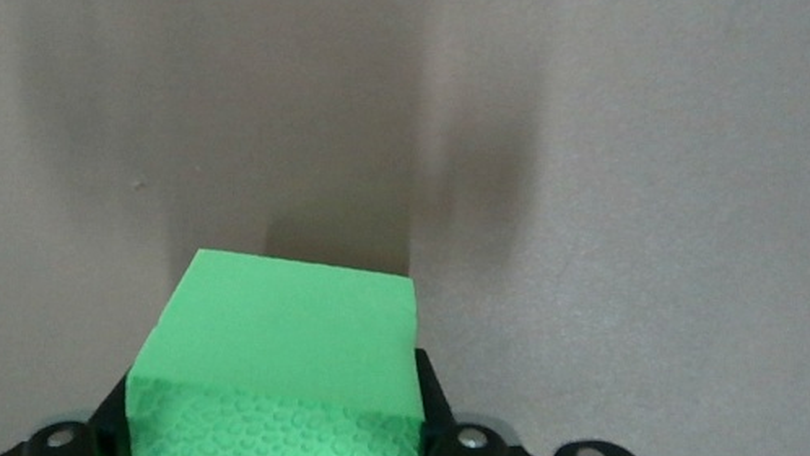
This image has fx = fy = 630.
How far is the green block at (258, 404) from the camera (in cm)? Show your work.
True span ≈ 5.6 cm
Endpoints: (128, 399), (422, 411)
Apparent span = √((422 − 128)² + (411 − 399)²) = 294 px
Distance = focal length × true span ÷ apparent span = 630 × 5.6 ÷ 294 = 12.0 cm
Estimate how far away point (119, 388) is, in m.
0.134
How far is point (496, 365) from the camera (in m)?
0.179
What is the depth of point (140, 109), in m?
0.184
